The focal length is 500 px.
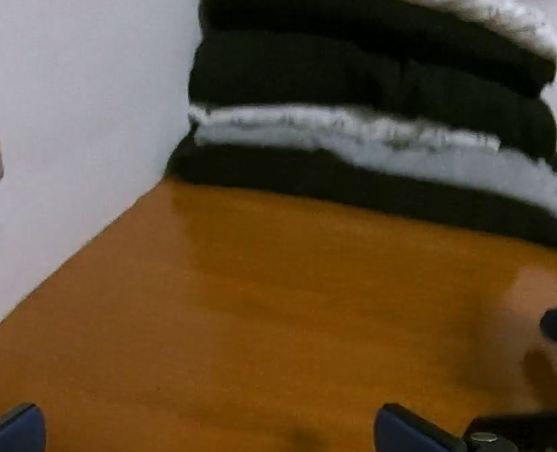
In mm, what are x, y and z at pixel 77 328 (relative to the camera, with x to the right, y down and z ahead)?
(-96, 48, 230)

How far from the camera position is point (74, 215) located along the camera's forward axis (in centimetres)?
28.5

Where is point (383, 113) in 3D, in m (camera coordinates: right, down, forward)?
(0.091, -0.097, 0.428)

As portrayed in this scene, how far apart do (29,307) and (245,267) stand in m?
0.125

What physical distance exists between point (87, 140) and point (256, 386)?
0.576 ft

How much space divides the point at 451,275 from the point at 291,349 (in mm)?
137

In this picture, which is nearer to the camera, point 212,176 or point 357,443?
point 357,443

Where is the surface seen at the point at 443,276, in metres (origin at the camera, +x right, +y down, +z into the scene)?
(0.106, 0.030, 0.317)

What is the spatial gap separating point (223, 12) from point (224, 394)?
34.0 cm

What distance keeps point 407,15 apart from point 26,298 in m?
0.351

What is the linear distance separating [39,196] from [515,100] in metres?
0.376

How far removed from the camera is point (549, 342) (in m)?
0.266

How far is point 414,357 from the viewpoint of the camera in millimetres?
242

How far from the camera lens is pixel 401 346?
24.8 cm

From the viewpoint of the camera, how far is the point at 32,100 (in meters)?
0.226

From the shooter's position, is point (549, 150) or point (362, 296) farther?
point (549, 150)

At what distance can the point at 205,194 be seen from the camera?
1.274ft

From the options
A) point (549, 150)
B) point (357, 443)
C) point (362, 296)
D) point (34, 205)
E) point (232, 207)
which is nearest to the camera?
point (357, 443)

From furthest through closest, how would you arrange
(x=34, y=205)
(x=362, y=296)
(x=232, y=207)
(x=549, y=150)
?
(x=549, y=150) → (x=232, y=207) → (x=362, y=296) → (x=34, y=205)

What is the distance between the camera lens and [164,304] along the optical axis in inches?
10.14

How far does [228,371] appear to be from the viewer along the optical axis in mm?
218

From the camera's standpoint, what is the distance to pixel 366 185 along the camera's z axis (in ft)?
1.313

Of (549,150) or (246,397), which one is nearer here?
(246,397)
